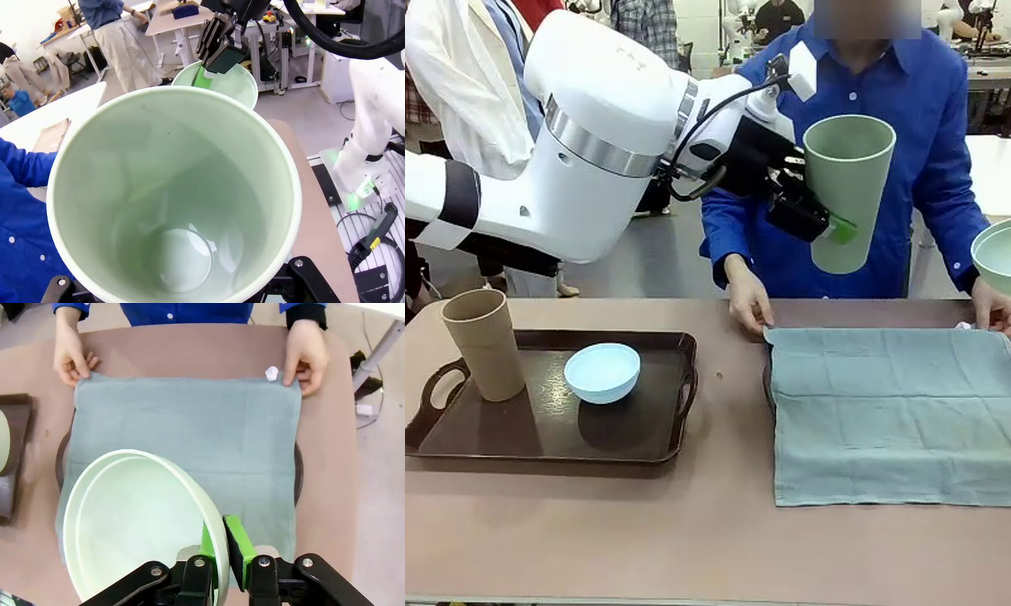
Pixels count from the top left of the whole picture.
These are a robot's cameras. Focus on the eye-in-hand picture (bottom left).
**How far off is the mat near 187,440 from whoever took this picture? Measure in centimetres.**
46.1 centimetres

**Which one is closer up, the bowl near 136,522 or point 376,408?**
the bowl near 136,522

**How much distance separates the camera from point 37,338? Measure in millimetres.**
1720 millimetres

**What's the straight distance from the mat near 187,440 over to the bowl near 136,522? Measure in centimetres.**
29.3 centimetres

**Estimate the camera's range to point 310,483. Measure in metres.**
0.425 metres

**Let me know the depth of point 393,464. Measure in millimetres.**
1231 millimetres

